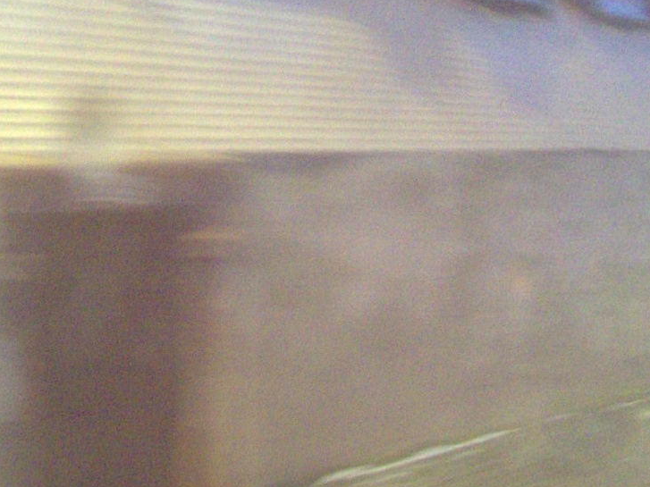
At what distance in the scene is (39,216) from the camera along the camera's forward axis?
354 centimetres

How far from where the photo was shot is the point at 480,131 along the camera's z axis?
5.72 m

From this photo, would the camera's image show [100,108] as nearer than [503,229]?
Yes

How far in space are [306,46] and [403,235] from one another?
1196mm

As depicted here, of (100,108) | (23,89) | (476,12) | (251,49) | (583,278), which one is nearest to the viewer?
(23,89)

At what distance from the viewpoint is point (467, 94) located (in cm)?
564

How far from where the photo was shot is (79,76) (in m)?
3.58

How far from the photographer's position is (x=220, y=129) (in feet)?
13.7

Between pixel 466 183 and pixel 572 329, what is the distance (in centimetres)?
152

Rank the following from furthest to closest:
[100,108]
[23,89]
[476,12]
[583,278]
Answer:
[583,278] → [476,12] → [100,108] → [23,89]

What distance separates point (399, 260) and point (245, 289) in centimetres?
116

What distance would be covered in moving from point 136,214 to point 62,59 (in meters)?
0.76

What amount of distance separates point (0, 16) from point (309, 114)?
1.80 metres

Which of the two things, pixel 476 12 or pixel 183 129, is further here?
pixel 476 12

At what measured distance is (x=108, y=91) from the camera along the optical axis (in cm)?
370

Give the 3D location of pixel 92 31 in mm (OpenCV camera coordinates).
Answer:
(-974, -867, 3634)

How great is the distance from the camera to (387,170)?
504cm

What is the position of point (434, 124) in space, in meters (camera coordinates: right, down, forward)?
(0.62, -0.67, 5.41)

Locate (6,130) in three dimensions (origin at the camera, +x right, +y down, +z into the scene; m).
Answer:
(-1.23, -0.43, 3.31)

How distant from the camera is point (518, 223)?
6030 millimetres

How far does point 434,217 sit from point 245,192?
1.49 metres

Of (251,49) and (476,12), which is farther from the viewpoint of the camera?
(476,12)

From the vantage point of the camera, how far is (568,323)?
649 cm
